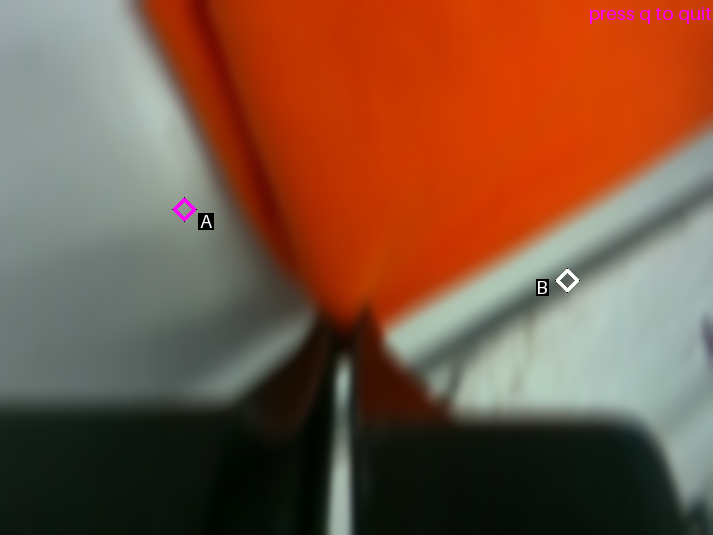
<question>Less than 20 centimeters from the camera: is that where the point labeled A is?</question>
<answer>Yep.</answer>
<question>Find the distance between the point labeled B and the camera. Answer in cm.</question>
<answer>24.5</answer>
